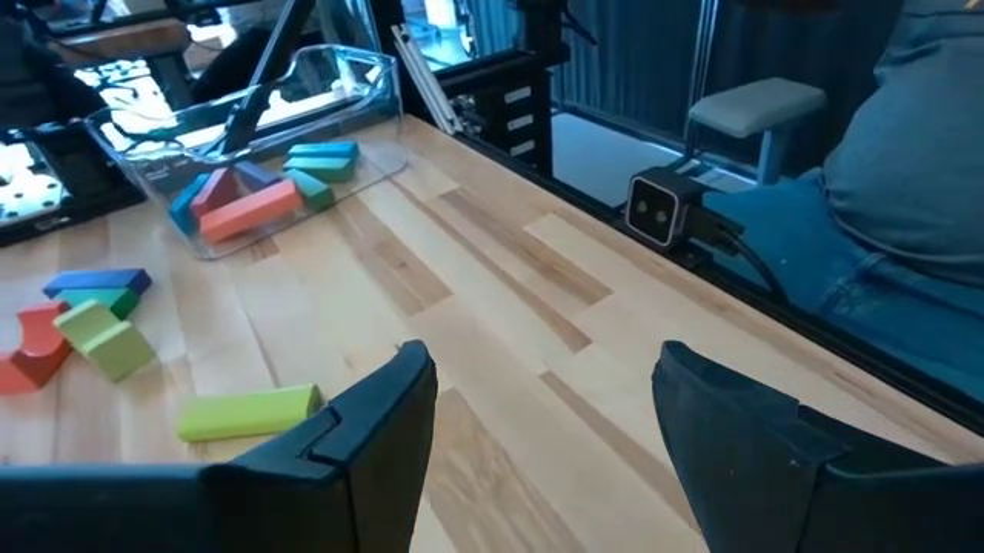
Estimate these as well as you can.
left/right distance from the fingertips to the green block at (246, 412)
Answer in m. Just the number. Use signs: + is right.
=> -0.152
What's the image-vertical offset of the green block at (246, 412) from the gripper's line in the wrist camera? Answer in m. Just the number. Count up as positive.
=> -0.110
